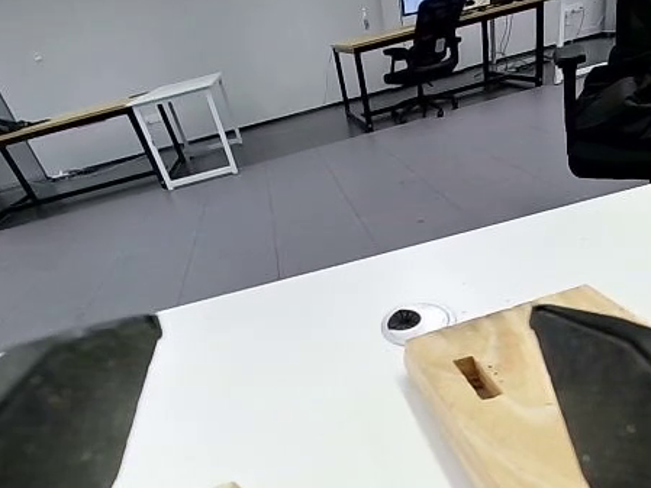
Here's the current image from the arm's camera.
Straight-line distance, pixel (528, 465) to pixel (364, 342) (centimetres)? Leave out the unit.

17.0

Is pixel (181, 312) in front of pixel (67, 351), as seen from the camera? Yes or no?

No

In this photo, does pixel (390, 281) lie less than 25 centimetres from the point the shot was taken from? Yes or no?

No

Which object, pixel (528, 465) or pixel (364, 342), has more distance to the camera?

pixel (364, 342)

How much distance lies between pixel (627, 485) and pixel (181, 312), point to point (centimetres)? Leave out the unit.

44.6

What is the depth value of pixel (627, 485) (centimetres)? Leave out the unit.

6.1

Give me the range from the camera to pixel (424, 427). Give it in centimetres. Leave out the unit.

26.1

Give the 3D distance separating pixel (424, 427) and pixel (390, 281). Give it in centimetres. Leave out the unit.

18.6

